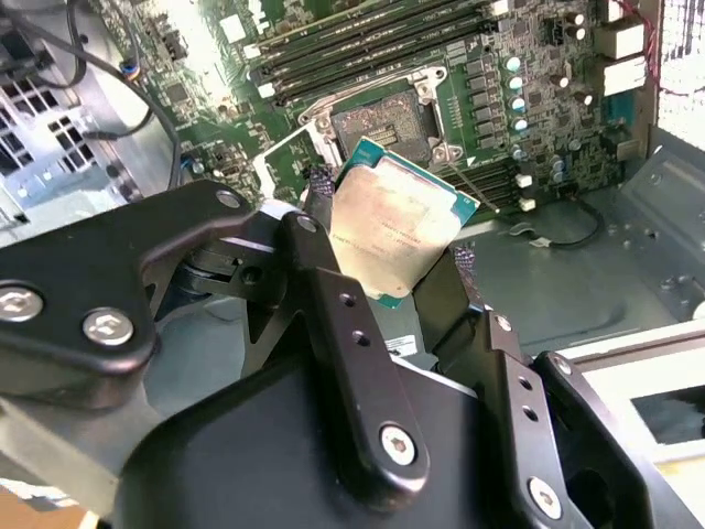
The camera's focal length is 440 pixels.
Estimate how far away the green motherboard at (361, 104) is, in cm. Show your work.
Real span ≈ 31.1 cm
Edges: (161, 104), (629, 104)
Apparent span = 629 - 161 = 468 px
Depth = focal length · real span / apparent span = 440 · 31.1 / 468 = 29.2 cm
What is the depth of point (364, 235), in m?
0.145
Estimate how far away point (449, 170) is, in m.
0.320
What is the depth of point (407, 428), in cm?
6.5
